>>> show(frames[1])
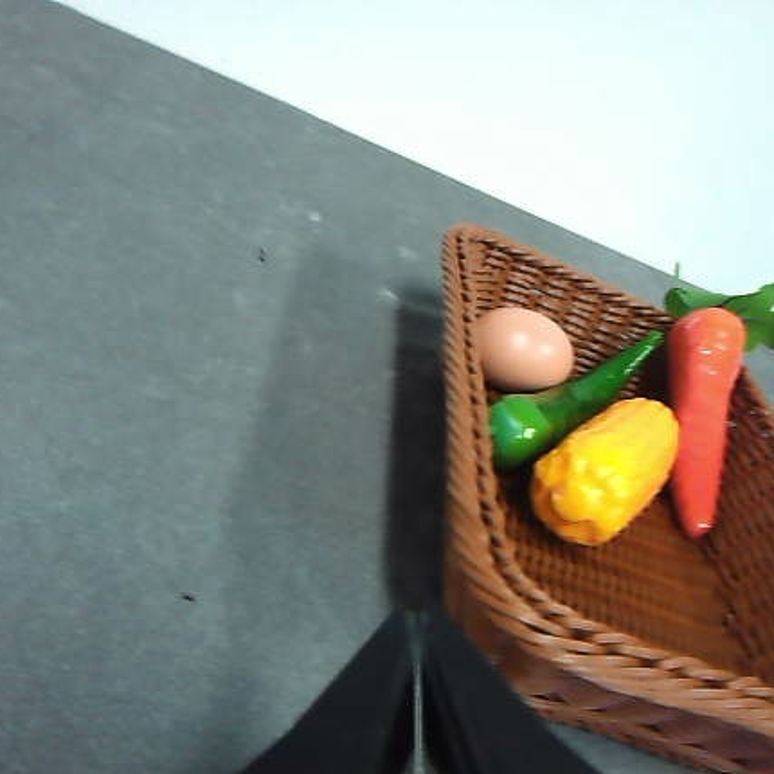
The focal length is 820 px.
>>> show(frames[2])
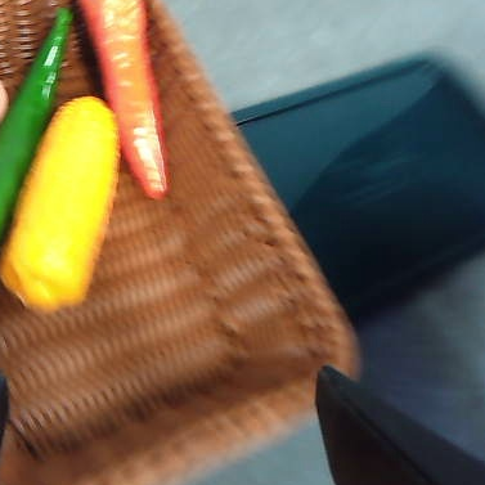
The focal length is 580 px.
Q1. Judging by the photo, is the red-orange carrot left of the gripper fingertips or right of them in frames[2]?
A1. Left

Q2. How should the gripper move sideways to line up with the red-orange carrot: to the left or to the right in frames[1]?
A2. Right

